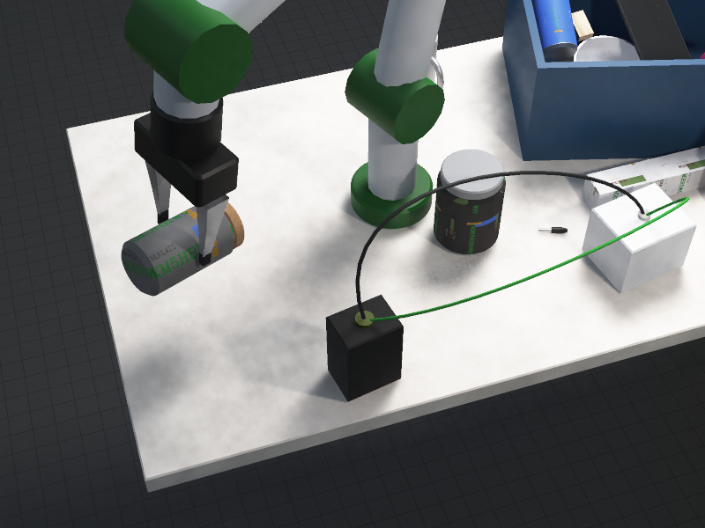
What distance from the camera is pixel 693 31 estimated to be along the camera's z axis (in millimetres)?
1716

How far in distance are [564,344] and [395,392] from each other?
0.22 metres

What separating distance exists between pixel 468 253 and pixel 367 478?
76.9cm

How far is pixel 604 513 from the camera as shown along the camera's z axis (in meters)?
2.03

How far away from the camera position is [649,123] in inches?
60.09

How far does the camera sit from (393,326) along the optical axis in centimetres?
124.6

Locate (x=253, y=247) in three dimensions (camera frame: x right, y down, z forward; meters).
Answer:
(-0.133, -0.022, 1.469)

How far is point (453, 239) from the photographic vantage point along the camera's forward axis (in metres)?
1.44

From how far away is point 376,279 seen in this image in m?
1.43

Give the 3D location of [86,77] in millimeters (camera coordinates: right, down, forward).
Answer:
(-691, -485, 2848)

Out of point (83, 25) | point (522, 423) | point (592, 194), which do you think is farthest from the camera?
point (83, 25)

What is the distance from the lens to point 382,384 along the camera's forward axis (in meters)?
1.32

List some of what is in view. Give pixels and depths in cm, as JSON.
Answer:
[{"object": "jar", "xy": [470, 202], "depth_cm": 138.0}]

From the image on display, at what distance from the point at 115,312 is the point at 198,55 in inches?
19.14

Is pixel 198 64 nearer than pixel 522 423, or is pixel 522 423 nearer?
pixel 198 64

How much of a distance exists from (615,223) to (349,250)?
0.35 meters

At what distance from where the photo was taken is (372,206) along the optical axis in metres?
1.47

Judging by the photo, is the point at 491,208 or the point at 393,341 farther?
the point at 491,208
